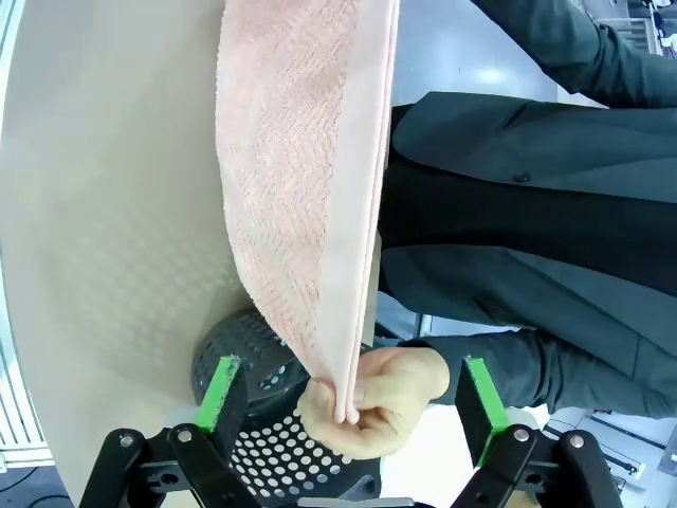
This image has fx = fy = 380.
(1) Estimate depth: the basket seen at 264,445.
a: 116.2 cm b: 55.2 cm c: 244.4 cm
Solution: b
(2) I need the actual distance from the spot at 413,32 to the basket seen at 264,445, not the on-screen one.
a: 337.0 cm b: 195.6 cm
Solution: b
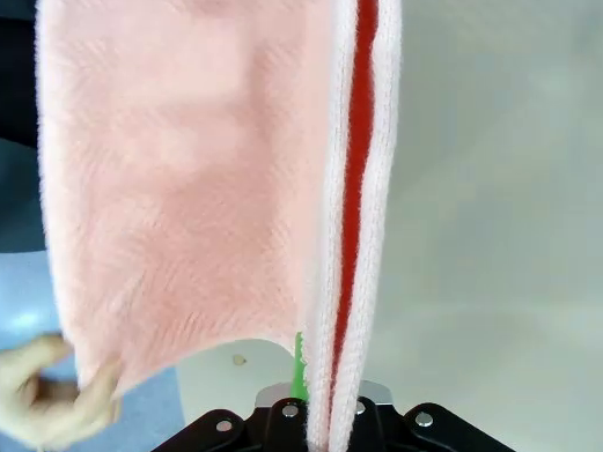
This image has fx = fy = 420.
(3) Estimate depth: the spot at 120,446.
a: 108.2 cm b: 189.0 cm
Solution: b
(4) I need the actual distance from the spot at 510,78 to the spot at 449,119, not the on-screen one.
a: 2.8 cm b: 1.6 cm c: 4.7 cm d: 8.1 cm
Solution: d
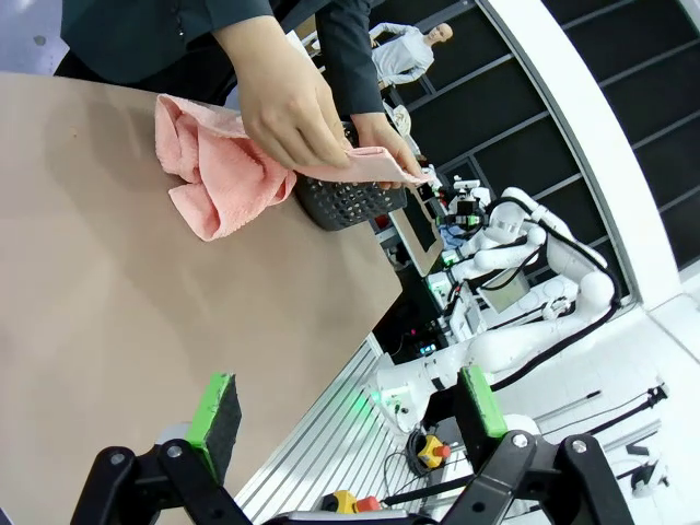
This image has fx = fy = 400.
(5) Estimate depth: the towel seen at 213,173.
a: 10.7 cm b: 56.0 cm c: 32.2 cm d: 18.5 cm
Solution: b
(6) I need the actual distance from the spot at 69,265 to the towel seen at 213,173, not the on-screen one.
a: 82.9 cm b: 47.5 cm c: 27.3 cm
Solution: c
